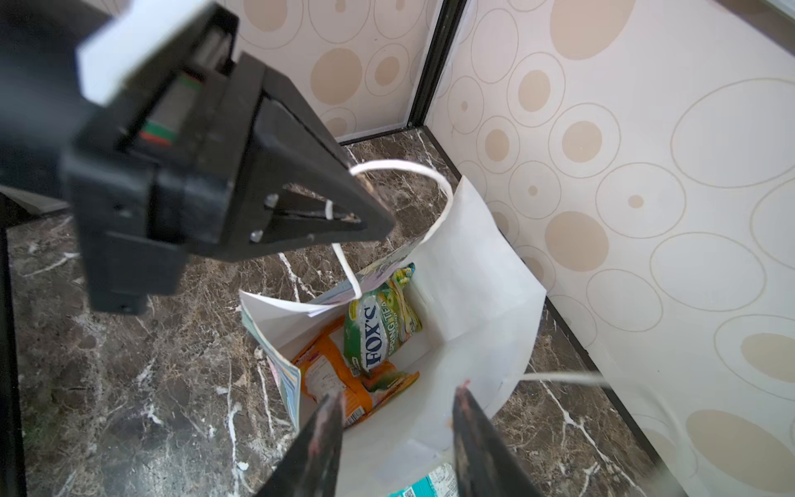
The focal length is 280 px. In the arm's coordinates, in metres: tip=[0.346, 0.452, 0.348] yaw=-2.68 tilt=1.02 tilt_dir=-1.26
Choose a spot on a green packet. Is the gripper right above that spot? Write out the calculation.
Green packet: at (382, 334)
Where the gripper would land: (338, 420)
Offset right in the image ≈ 0.038 m
Offset up in the image ≈ 0.085 m
Image right, in the arm's axes = (cos(yaw), sin(yaw)) = (cos(-2.68), sin(-2.68)) = (-0.895, -0.445)
Image up, in the arm's axes = (-sin(yaw), cos(yaw)) = (0.445, -0.895)
Move = offset right * image right + offset up * image up = 0.038 * (-0.895, -0.445) + 0.085 * (0.445, -0.895) = (0.004, -0.093) m
New position = tip + move = (0.346, 0.452) + (0.004, -0.093) = (0.350, 0.359) m
Distance to move = sqrt(0.004^2 + (-0.093)^2) = 0.093 m
Lined up (within 0.02 m)? 0.093 >= 0.02, so no
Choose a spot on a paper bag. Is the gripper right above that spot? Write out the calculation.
Paper bag: at (473, 290)
Where the gripper would land: (338, 420)
Offset right in the image ≈ 0.104 m
Offset up in the image ≈ 0.100 m
Image right, in the arm's axes = (cos(yaw), sin(yaw)) = (cos(-2.68), sin(-2.68)) = (-0.895, -0.445)
Image up, in the arm's axes = (-sin(yaw), cos(yaw)) = (0.445, -0.895)
Move = offset right * image right + offset up * image up = 0.104 * (-0.895, -0.445) + 0.100 * (0.445, -0.895) = (-0.049, -0.136) m
New position = tip + move = (0.346, 0.452) + (-0.049, -0.136) = (0.297, 0.316) m
Distance to move = sqrt((-0.049)^2 + (-0.136)^2) = 0.145 m
Lined up (within 0.02 m)? 0.145 >= 0.02, so no
